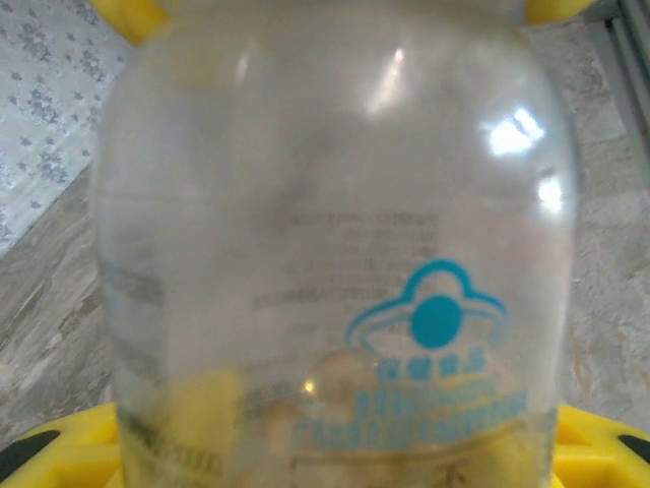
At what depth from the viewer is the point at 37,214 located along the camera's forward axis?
22.14 inches

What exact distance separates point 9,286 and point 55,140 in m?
0.23

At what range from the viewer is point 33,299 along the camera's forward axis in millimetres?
439

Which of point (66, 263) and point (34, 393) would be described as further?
point (66, 263)

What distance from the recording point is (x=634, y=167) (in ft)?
1.05

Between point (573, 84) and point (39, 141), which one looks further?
point (39, 141)

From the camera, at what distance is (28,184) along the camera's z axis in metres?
0.55

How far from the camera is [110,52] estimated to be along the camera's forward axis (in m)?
0.67

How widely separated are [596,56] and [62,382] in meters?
0.62

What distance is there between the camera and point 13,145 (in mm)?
535

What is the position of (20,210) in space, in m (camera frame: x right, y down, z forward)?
(-0.426, -0.046, 0.543)

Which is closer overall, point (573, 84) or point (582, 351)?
point (582, 351)

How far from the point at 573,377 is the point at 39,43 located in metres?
0.75

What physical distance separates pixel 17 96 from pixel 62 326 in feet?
1.17

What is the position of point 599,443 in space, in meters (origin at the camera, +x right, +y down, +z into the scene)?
(0.040, 0.029, 0.058)

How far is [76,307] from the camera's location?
407 mm

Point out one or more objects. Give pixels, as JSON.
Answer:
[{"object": "vial", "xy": [334, 253]}]

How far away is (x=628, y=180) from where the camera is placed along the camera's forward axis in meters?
0.31
